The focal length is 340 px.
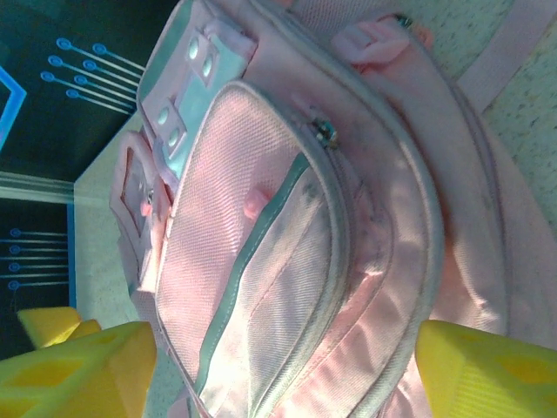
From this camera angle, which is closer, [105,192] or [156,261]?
[156,261]

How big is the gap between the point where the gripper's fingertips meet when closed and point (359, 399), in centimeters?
8.1

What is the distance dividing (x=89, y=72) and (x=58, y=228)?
412 mm

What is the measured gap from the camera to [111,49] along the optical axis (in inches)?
18.94

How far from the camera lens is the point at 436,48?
0.243 m

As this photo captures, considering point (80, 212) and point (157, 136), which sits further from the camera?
point (80, 212)

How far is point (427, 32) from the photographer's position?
24.2cm

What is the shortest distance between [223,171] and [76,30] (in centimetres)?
40.7

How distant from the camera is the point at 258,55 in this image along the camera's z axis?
0.202 m

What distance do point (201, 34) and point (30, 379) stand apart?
9.42 inches

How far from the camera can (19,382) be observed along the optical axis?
0.065 meters

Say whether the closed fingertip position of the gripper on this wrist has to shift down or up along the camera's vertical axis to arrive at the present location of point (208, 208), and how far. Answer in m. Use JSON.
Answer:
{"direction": "up", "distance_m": 0.037}

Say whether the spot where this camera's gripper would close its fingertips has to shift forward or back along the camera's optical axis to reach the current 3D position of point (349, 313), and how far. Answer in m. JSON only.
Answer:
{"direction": "forward", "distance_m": 0.062}

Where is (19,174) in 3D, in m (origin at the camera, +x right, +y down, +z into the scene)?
(-0.555, -0.081, 0.718)

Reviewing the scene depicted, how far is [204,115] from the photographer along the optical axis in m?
0.232

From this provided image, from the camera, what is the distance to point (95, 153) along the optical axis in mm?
706

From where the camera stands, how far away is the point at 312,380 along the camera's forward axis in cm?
16.6

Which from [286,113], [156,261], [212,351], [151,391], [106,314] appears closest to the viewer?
[286,113]

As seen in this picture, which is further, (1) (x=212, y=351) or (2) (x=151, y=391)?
(2) (x=151, y=391)

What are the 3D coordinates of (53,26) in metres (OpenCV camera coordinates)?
(-0.293, -0.240, 0.436)

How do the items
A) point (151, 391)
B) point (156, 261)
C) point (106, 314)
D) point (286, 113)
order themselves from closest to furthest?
point (286, 113) < point (156, 261) < point (151, 391) < point (106, 314)

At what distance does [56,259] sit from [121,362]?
809mm

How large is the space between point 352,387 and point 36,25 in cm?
54.6

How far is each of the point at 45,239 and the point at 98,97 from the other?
0.373 meters

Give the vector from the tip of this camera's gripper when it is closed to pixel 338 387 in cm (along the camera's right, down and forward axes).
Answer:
(2.6, 4.6, 6.3)

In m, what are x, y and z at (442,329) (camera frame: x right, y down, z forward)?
(0.039, 0.028, 0.082)

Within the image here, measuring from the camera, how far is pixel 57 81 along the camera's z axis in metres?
0.516
